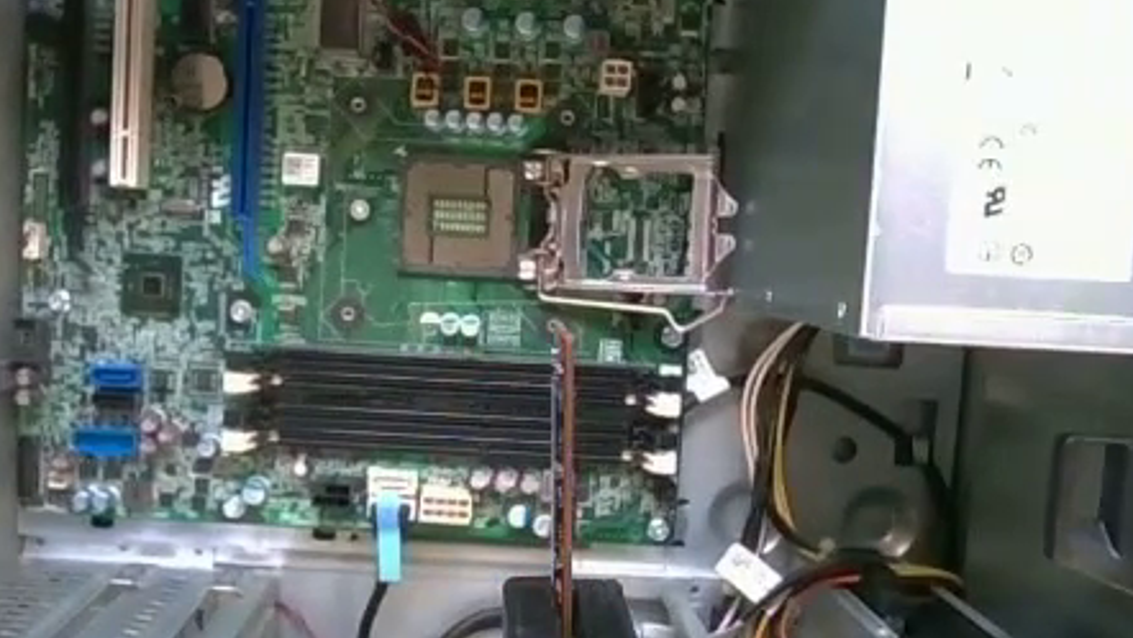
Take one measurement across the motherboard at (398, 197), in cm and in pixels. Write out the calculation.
True span ≈ 24.5 cm
Edges: (26, 178), (723, 214)
Apparent span = √((723 − 26)² + (214 − 178)²) = 698 px
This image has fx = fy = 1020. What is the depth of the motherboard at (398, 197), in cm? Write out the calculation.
Distance = focal length × true span / apparent span = 1020 × 24.5 / 698 = 35.8 cm
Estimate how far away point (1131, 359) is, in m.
0.26
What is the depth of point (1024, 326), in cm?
22.7
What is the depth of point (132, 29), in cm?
34.5
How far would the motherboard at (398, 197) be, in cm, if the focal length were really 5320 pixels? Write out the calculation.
Distance = focal length × true span / apparent span = 5320 × 24.5 / 698 = 186.7 cm
